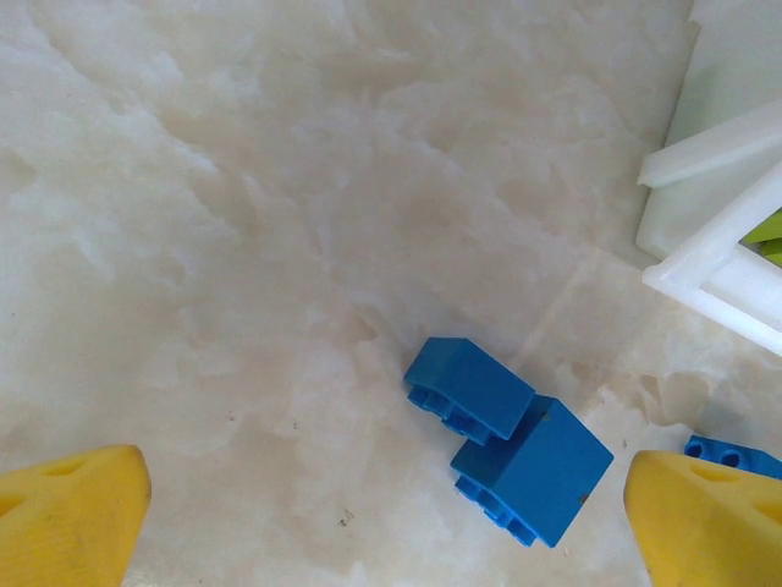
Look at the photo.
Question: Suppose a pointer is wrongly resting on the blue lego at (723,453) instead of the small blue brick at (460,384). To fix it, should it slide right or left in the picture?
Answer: left

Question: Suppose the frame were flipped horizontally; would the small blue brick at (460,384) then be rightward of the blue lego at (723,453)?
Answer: yes

